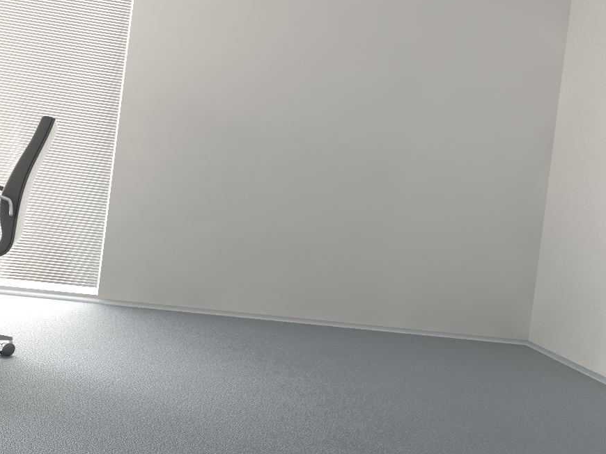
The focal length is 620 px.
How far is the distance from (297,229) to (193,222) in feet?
2.33

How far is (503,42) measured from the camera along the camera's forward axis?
4.44 m

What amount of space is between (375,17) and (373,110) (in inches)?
25.7

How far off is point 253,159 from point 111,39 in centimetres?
125

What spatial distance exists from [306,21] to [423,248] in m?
1.81

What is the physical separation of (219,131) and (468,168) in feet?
5.93

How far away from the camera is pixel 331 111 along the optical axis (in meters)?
4.33

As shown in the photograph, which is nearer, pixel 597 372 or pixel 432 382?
pixel 432 382

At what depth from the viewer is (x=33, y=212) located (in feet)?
13.8

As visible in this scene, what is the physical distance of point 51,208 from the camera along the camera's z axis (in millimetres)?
4219

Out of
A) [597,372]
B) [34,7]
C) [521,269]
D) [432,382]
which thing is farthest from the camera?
[521,269]

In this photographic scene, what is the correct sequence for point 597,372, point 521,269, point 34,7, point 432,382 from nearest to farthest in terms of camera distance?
point 432,382 → point 597,372 → point 34,7 → point 521,269

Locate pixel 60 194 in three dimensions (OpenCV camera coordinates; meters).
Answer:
(-1.63, -0.22, 4.21)

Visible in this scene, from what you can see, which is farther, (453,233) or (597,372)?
(453,233)

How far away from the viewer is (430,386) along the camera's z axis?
3.05m

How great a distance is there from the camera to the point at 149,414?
7.33 ft

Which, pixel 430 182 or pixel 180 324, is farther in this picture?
pixel 430 182

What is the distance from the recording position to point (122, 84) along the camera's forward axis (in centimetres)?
430

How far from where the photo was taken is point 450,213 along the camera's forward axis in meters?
4.45

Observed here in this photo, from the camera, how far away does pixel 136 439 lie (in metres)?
2.00

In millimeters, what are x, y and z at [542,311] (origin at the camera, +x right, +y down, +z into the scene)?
(1723, 612, 4409)

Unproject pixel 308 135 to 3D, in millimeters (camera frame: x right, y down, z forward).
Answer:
(42, -639, 4312)

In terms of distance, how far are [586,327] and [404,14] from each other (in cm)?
245
